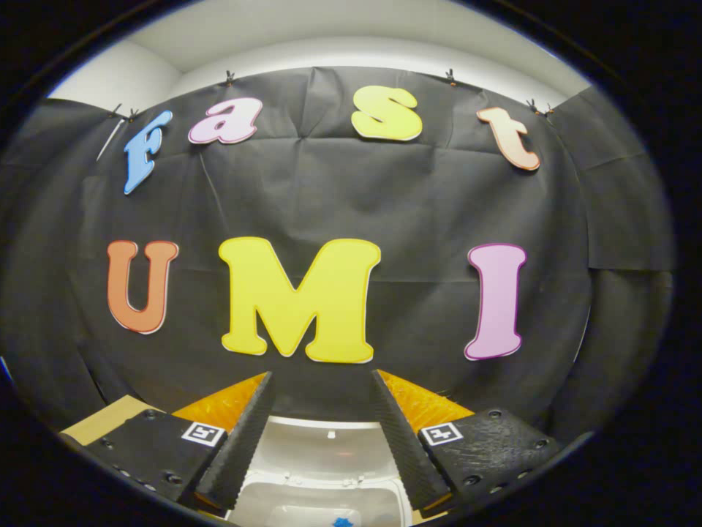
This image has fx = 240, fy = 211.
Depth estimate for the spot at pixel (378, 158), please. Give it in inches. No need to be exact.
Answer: Looks like 20 inches.
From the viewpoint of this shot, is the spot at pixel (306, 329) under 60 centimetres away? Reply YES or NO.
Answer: YES
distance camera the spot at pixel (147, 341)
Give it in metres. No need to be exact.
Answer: It's roughly 0.42 metres from the lens.
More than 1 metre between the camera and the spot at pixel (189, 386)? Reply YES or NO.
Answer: NO
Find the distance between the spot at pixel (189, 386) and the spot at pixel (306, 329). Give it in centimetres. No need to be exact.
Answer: Best guess: 40 centimetres.
